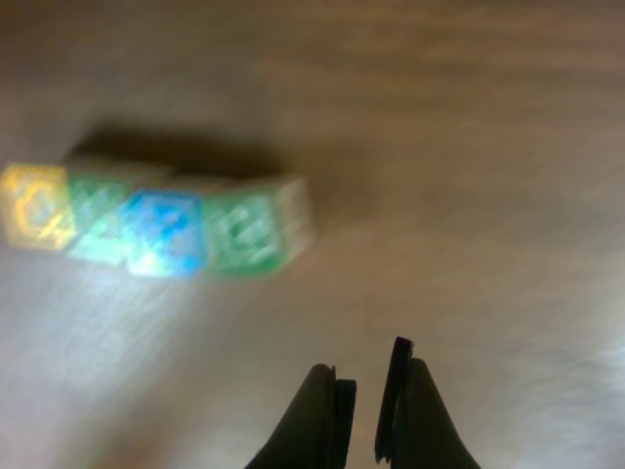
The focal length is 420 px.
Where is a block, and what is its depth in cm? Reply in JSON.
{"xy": [258, 222], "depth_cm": 15.3}
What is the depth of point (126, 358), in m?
0.238
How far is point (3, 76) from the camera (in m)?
0.198
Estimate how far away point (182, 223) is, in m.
0.162
